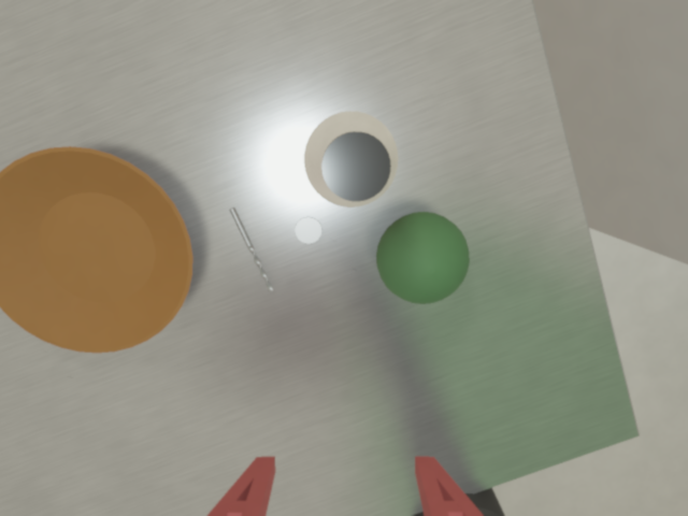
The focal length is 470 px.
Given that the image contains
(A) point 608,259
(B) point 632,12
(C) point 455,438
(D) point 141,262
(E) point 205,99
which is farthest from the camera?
(A) point 608,259

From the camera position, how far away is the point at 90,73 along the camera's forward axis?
0.334 m

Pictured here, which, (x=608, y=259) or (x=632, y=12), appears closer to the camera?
(x=632, y=12)

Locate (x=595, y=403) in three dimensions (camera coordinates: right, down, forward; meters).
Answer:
(0.223, 0.129, 0.419)

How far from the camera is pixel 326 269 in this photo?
37.8 cm

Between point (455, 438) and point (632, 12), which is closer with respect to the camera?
point (455, 438)

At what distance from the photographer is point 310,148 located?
24.2 centimetres

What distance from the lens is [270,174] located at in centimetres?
35.7

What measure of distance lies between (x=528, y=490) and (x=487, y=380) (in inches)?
48.57

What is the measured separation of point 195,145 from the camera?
0.350 metres

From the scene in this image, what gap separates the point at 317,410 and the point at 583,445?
0.245m

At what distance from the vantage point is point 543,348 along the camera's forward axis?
1.323ft

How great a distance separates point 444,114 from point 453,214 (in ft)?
0.248

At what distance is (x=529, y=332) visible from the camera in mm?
399

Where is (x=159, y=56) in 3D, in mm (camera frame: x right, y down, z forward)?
(-129, -141, 333)

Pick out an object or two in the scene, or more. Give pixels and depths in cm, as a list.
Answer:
- plate [82,249]: 36.3 cm
- coin [307,230]: 36.7 cm
- bottle [350,159]: 20.5 cm
- ball [423,257]: 31.0 cm

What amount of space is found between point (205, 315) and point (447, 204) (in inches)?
8.34

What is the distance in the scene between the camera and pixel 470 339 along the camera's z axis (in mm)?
398
